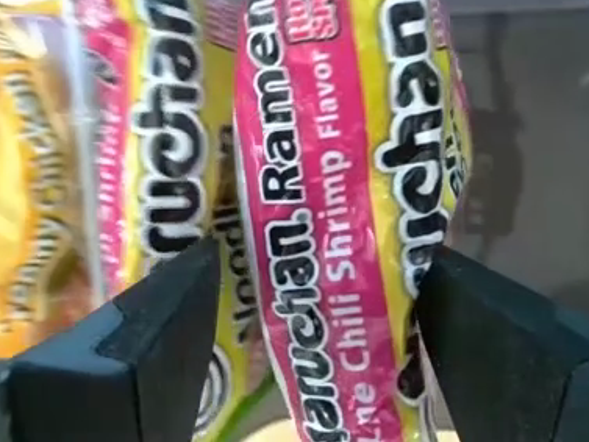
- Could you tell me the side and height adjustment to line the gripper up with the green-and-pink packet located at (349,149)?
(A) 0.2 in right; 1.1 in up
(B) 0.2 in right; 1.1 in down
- (A)
